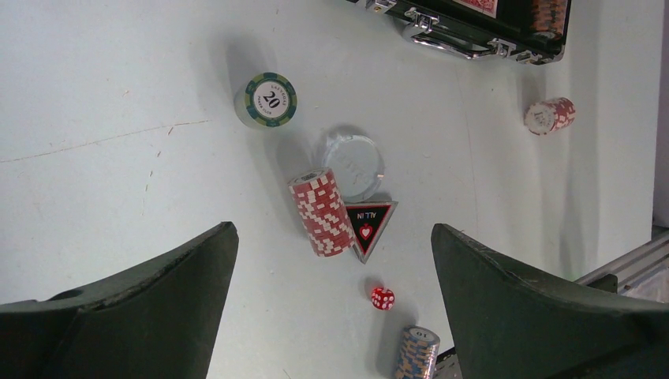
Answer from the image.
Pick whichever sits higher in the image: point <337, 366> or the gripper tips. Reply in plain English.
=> In the image, the gripper tips appear higher than point <337, 366>.
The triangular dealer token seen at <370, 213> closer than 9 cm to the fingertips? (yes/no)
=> No.
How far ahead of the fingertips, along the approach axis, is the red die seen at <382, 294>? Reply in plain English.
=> The fingertips would draw even with the red die seen at <382, 294> after a forward move of 5.7 cm.
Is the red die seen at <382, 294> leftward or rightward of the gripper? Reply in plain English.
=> Relative to my fingers, the red die seen at <382, 294> is on my right.
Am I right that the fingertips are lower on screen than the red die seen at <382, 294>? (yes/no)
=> No.
